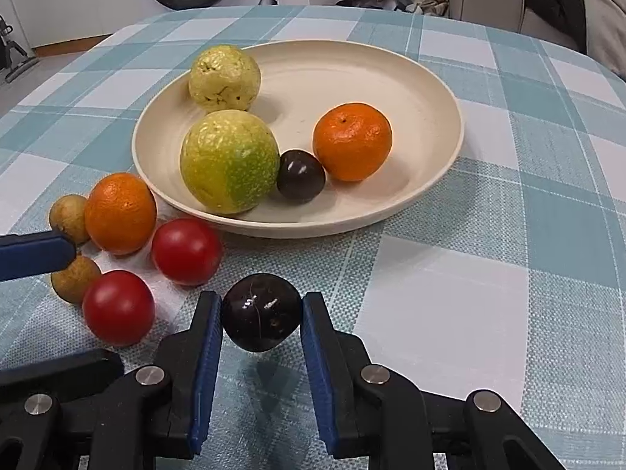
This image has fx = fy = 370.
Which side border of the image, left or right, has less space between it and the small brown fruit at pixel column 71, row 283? left
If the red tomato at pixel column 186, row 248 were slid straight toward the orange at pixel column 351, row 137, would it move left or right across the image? right
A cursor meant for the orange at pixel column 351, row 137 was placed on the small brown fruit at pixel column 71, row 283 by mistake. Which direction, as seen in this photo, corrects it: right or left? right
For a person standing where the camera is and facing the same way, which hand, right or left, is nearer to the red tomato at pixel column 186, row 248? left
